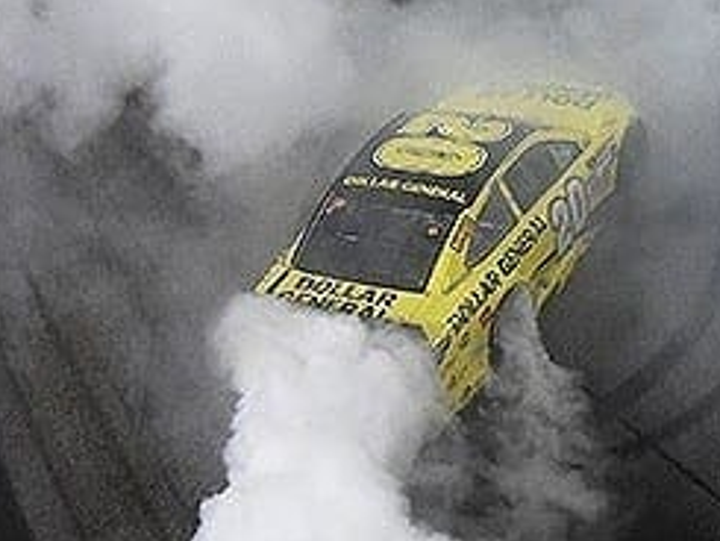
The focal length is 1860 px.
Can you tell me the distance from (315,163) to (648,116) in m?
2.59

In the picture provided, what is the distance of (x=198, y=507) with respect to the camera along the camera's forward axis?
11.9m

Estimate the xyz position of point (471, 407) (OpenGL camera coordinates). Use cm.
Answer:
(71, -87, -1193)

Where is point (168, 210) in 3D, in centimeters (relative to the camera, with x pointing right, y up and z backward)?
(-142, 46, -1469)

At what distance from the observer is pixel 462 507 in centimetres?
1116

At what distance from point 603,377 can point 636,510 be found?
1287 mm

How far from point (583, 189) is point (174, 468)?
3.32m

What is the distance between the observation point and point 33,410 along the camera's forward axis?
12934mm

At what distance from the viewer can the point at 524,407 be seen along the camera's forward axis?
12068mm

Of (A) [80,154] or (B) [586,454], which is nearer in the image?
(B) [586,454]

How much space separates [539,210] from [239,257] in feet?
8.59

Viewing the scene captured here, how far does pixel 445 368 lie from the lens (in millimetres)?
11449

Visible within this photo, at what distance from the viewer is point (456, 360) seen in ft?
38.0

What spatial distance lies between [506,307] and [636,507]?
1629 millimetres

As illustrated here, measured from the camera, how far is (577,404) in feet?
39.9

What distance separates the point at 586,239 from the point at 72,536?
4.02m

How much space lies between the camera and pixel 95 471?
1231 cm

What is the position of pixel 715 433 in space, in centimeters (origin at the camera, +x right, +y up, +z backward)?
(230, -106, -1190)

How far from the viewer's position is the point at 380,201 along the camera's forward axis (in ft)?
40.6
